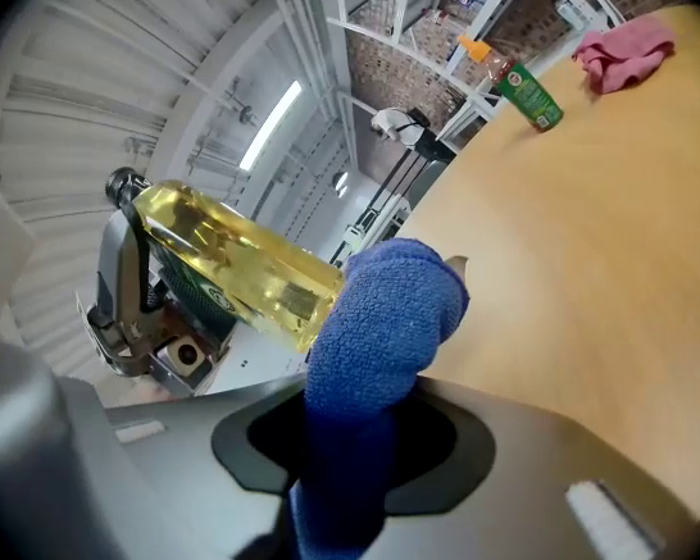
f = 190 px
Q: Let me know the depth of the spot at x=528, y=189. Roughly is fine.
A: Roughly 16cm from the viewpoint.
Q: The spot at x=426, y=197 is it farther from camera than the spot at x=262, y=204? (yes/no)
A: No
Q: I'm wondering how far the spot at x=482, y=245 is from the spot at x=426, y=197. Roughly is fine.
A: Roughly 50cm in a straight line.
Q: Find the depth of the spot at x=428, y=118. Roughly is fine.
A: 216cm or so.
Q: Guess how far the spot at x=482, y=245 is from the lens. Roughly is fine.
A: 20cm from the camera.
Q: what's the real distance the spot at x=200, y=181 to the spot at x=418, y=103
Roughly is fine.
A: roughly 312cm
